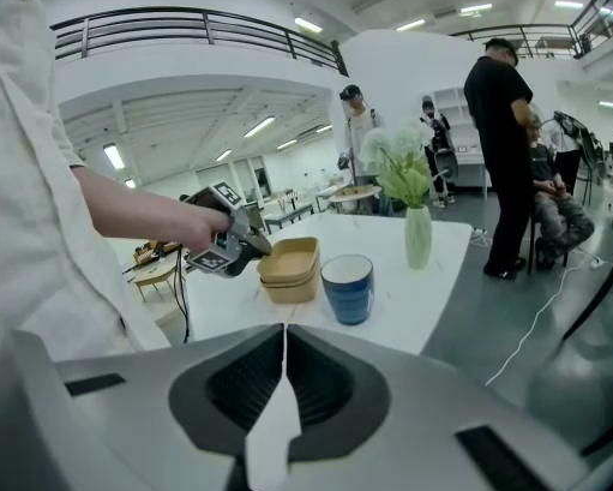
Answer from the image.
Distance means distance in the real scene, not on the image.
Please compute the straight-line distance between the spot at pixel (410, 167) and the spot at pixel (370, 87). Best guess: 14.0 feet.
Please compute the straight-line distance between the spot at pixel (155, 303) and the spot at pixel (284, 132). Best guess: 16.6 feet.
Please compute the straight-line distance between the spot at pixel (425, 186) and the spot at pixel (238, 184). Best guess: 17.6 feet.
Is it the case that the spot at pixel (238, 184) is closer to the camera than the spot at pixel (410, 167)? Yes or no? no
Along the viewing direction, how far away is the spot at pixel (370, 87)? 9.6 feet.
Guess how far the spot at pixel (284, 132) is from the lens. About 14.8 feet from the camera.
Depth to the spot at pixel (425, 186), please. Looks like 0.9 feet.
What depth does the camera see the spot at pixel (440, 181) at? The depth is 7.7 feet.
